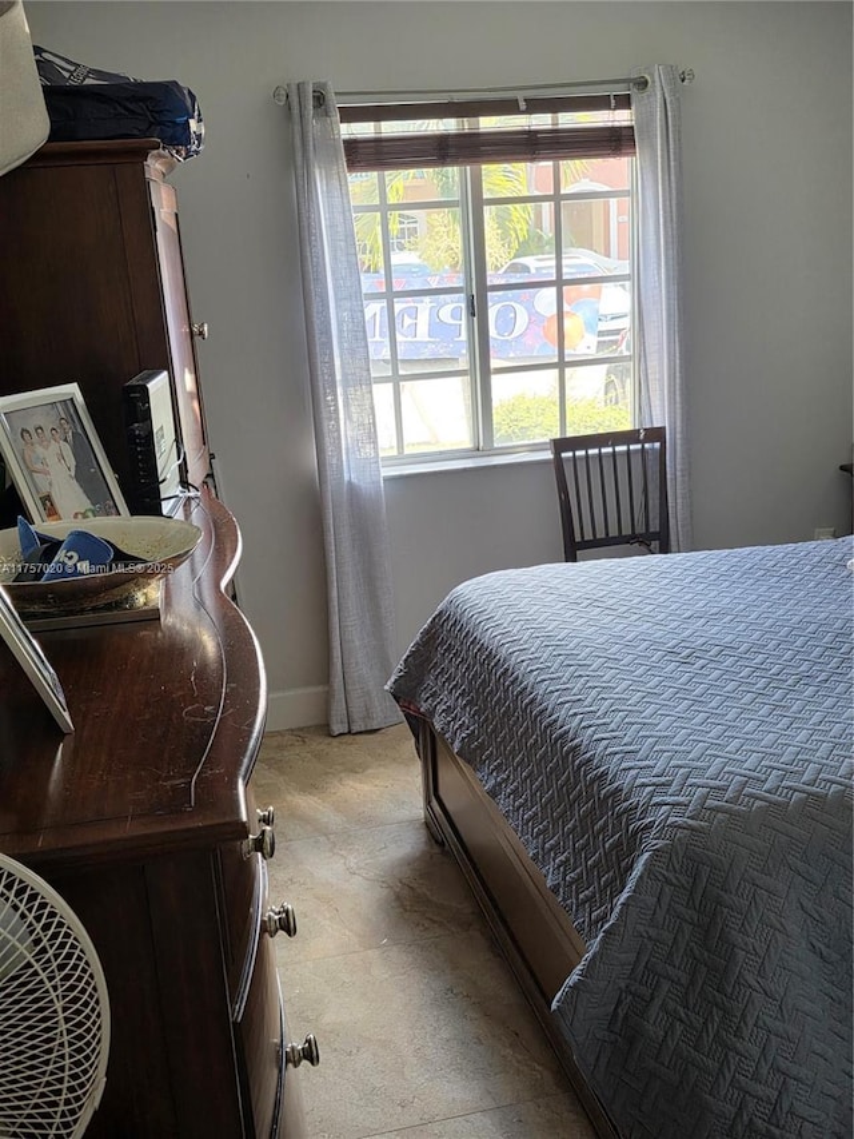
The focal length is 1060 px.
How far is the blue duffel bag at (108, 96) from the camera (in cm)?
215.4
